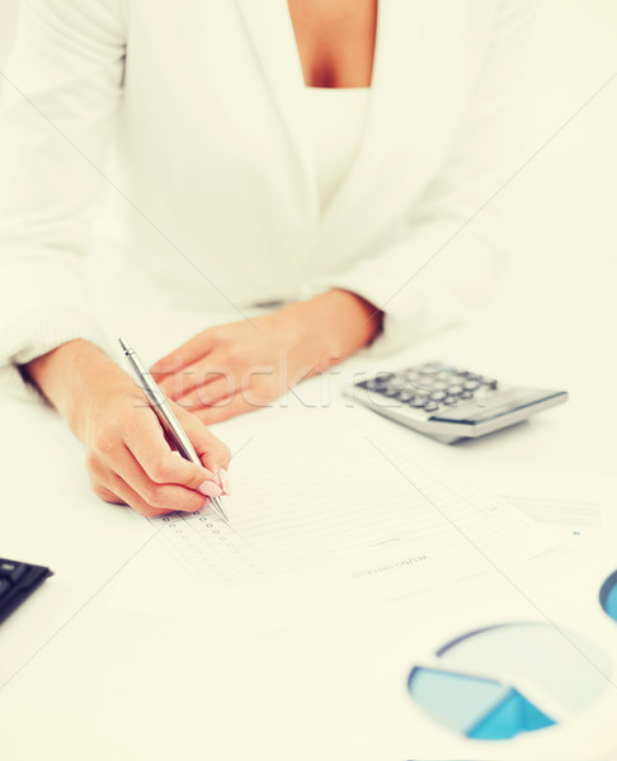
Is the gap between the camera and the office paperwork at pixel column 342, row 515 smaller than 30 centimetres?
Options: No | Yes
No
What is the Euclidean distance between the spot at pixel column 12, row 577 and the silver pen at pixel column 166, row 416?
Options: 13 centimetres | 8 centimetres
13 centimetres
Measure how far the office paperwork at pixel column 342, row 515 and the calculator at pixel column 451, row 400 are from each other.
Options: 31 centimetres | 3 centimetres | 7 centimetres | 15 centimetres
15 centimetres
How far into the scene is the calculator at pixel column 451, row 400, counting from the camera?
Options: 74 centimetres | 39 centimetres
74 centimetres
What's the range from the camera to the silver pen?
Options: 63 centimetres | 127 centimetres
63 centimetres
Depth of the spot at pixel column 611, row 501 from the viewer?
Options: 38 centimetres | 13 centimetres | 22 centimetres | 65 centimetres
65 centimetres
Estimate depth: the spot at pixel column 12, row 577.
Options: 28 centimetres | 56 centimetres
56 centimetres
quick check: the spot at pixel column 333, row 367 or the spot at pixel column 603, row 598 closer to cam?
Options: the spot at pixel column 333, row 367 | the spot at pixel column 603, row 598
the spot at pixel column 603, row 598
